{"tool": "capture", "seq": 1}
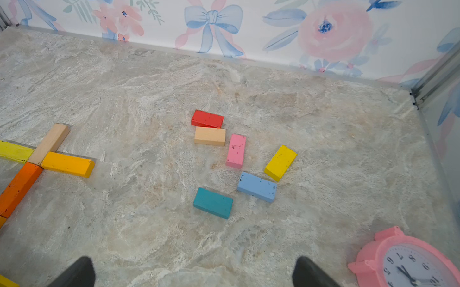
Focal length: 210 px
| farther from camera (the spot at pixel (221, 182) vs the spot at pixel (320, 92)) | The spot at pixel (320, 92). |
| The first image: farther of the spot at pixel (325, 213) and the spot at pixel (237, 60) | The spot at pixel (237, 60). |
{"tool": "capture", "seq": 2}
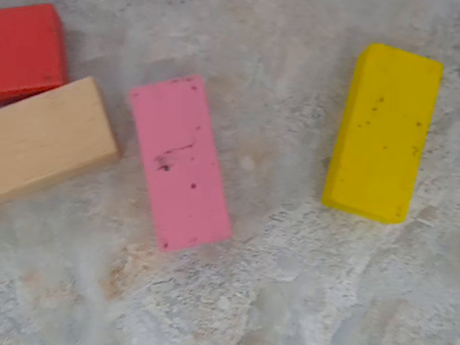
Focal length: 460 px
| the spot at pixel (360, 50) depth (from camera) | 20 cm. |
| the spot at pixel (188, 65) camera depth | 20 cm. |
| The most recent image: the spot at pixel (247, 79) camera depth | 20 cm. |
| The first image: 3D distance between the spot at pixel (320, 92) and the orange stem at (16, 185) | 63 cm. |
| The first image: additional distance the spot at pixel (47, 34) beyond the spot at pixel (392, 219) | 17 cm. |
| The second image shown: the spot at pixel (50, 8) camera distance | 18 cm. |
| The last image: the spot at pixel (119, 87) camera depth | 19 cm. |
